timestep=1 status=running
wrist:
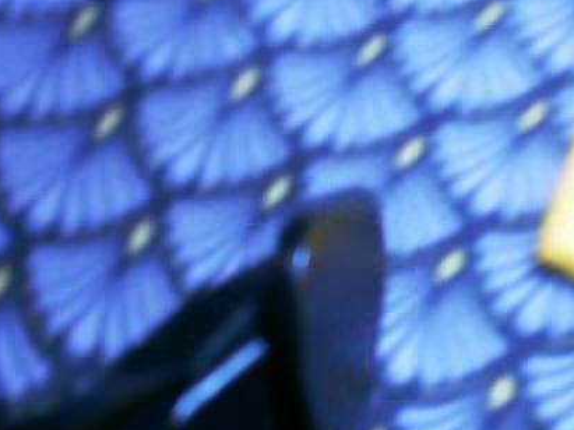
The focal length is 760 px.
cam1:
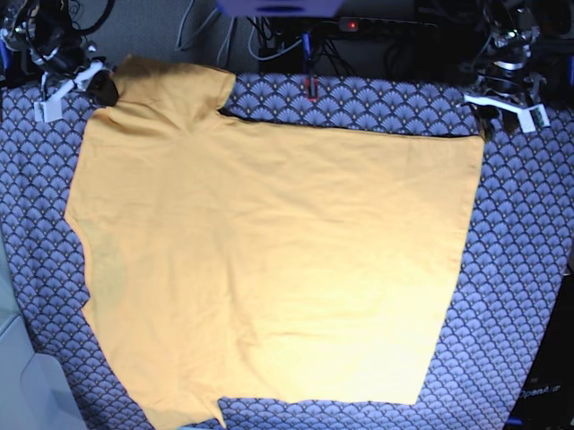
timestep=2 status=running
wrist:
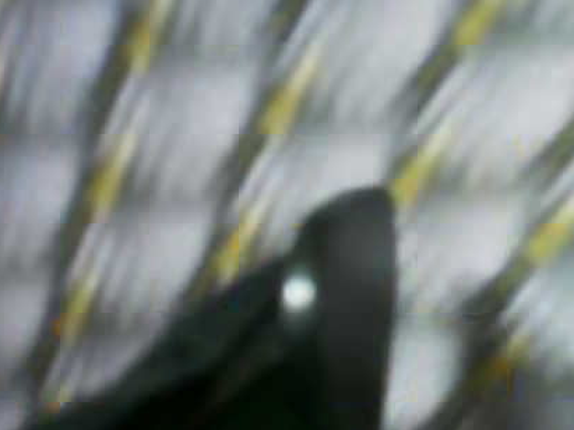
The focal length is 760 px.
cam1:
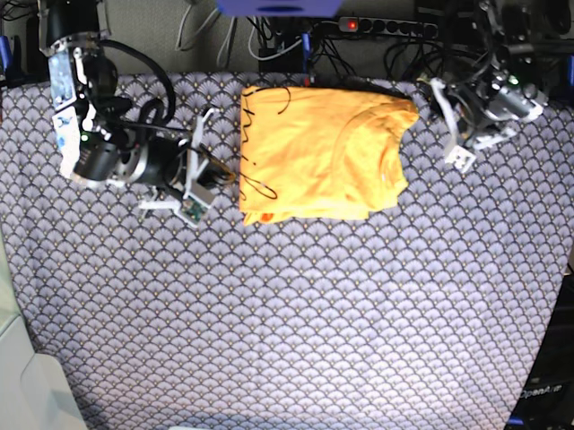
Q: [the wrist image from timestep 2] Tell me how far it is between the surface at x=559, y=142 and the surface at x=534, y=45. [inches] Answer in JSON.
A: {"result_in": 0.7}
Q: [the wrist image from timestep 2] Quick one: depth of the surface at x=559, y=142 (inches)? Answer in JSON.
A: {"result_in": 5.0}
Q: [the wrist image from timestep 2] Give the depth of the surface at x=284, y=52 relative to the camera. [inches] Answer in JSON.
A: {"result_in": 5.6}
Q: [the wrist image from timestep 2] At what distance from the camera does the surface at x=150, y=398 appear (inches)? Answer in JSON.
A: {"result_in": 3.1}
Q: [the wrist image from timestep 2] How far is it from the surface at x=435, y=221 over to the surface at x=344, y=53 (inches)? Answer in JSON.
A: {"result_in": 1.3}
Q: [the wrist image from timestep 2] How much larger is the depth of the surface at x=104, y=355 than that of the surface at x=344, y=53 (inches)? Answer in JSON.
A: {"result_in": 1.6}
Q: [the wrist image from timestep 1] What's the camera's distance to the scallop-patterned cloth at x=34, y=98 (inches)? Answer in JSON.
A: {"result_in": 7.4}
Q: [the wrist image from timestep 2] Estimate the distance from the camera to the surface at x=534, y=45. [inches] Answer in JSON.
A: {"result_in": 4.9}
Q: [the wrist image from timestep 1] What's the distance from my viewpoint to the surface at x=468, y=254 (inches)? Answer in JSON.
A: {"result_in": 6.1}
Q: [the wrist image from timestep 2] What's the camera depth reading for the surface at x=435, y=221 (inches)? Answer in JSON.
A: {"result_in": 5.5}
